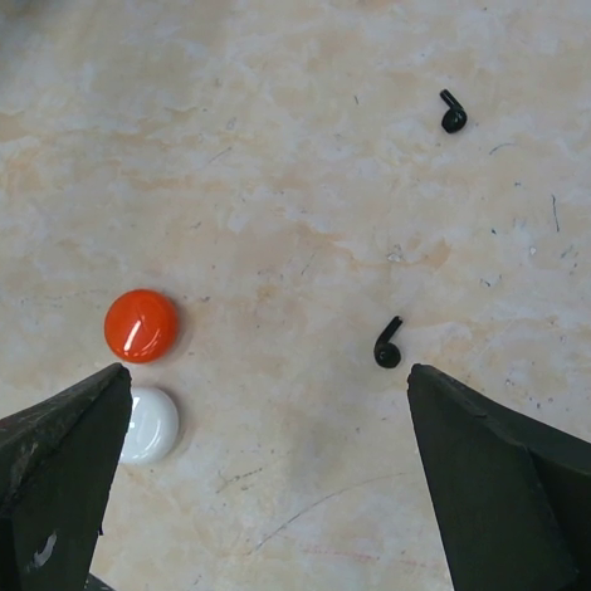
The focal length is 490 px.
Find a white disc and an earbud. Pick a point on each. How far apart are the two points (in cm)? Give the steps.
White disc: at (152, 430), depth ≈ 29.8 cm
Earbud: at (387, 355), depth ≈ 29.5 cm
Gap across the image ≈ 14.9 cm
Depth gap = 29.8 - 29.5 = 0.3 cm
Straight-line distance = sqrt(gap across the image^2 + depth gap^2) = sqrt(14.9^2 + 0.3^2) = 14.9 cm
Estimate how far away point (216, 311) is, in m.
0.33
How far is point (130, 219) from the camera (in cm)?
35.6
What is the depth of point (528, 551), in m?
0.08
